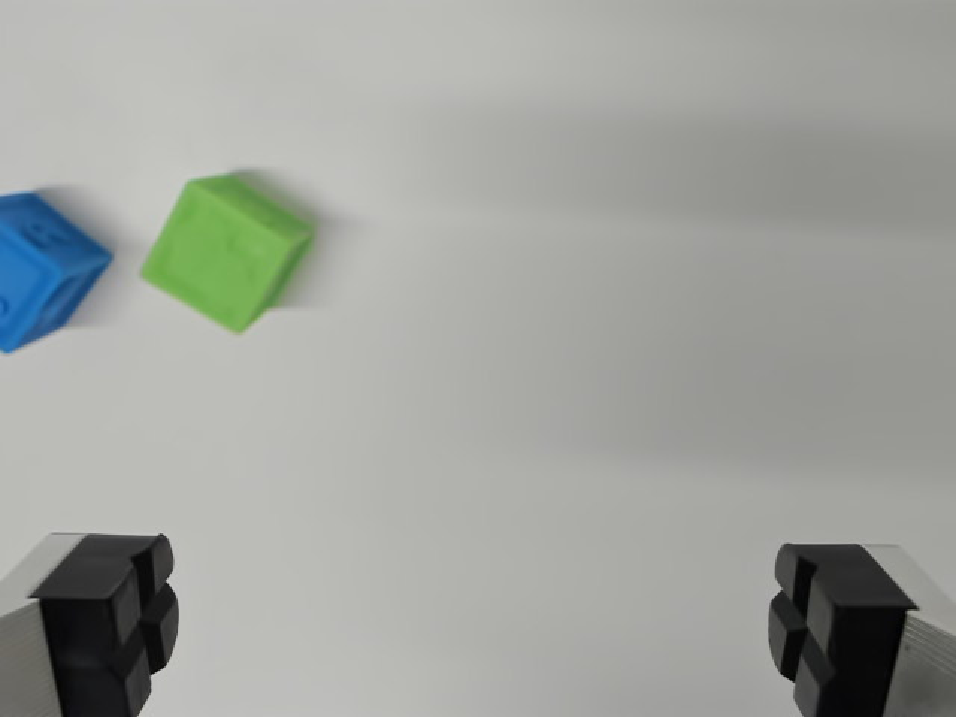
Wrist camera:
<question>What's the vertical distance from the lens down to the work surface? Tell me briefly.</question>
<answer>The camera is 41.8 cm above the work surface.</answer>
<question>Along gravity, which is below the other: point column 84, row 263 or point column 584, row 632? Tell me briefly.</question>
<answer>The one that's lower is point column 584, row 632.</answer>
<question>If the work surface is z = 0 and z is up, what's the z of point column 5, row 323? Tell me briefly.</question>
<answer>Relative to the work surface, the height of point column 5, row 323 is 4.8 cm.</answer>
